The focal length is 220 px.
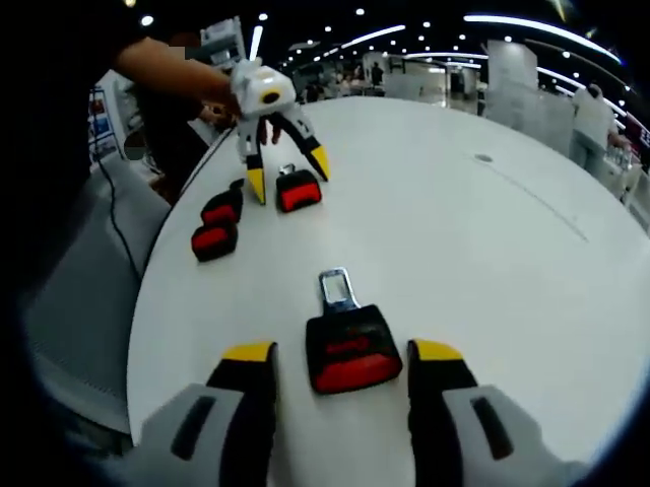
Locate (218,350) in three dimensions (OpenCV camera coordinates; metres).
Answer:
(-0.088, 0.080, 0.137)

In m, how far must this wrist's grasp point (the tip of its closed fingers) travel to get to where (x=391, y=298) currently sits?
0.055

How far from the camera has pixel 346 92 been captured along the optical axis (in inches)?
177.57

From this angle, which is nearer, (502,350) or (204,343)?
(502,350)

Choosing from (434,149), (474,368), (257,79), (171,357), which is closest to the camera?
(474,368)

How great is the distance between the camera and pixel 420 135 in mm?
435

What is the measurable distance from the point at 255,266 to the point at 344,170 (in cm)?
20.8

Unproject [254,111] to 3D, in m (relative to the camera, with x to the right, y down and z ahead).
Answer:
(-0.100, -0.178, 0.223)

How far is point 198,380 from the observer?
11.7 cm

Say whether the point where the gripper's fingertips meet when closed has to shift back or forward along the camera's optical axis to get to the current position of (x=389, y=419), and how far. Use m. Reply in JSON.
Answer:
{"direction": "back", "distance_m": 0.034}

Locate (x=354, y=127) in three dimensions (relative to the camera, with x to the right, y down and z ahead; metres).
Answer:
(0.067, -0.348, 0.543)

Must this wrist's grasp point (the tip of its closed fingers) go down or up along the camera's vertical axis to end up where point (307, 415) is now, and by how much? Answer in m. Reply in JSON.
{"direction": "down", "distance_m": 0.039}

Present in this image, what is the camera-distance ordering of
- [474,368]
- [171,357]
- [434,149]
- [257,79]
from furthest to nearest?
[434,149]
[257,79]
[171,357]
[474,368]

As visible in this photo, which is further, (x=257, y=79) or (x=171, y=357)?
(x=257, y=79)

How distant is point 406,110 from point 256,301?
3.015 feet

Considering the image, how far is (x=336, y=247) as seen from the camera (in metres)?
0.201

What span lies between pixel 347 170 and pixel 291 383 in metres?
0.295

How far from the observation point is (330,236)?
212 millimetres

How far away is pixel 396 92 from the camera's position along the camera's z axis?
56.92 inches

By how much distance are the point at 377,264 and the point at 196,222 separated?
277 millimetres

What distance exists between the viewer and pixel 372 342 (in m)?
0.104

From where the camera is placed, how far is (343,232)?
0.702 ft

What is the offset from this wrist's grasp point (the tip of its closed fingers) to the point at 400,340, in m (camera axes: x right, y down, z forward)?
(0.042, 0.000, 0.003)

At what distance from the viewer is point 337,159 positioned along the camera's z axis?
361 mm

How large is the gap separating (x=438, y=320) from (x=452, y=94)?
222.72 inches

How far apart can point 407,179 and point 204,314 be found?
0.295m

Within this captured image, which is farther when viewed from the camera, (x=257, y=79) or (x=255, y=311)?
(x=257, y=79)
